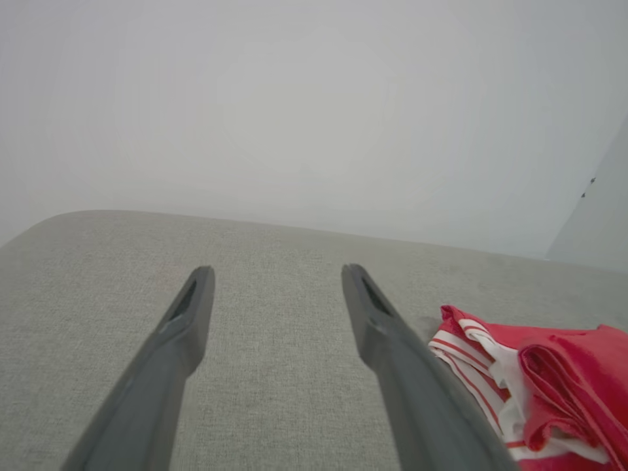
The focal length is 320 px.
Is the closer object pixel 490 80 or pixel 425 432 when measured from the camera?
pixel 425 432

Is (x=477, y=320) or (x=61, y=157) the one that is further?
(x=61, y=157)

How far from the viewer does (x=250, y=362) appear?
0.833 ft

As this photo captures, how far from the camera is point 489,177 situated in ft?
2.282

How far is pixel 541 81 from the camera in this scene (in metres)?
0.606

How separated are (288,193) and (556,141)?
54.7 cm

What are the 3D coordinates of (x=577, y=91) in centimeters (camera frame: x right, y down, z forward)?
(49.3, -27.1, 62.6)

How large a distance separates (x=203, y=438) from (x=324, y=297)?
174 millimetres

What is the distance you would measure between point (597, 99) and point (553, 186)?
18.3 cm

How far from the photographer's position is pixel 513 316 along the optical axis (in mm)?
373

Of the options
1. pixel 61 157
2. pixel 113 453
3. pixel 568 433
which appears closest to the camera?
pixel 113 453

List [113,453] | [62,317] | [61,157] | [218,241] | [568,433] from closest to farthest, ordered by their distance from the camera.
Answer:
1. [113,453]
2. [568,433]
3. [62,317]
4. [218,241]
5. [61,157]

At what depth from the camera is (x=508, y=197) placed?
72.7cm

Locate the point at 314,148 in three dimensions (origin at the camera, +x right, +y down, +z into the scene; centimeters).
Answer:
(0.0, -16.6, 61.0)

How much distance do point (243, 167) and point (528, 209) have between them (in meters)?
0.629

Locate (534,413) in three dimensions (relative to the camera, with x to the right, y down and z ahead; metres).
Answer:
(0.142, 0.115, 0.220)

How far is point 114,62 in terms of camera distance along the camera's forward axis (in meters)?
0.483

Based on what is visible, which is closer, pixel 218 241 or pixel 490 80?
pixel 218 241

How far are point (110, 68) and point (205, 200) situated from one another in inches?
10.91

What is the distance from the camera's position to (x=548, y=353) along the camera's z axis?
0.221 meters

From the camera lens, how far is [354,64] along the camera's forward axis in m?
0.541

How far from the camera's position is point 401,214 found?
710mm

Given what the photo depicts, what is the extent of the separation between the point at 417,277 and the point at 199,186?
0.431m
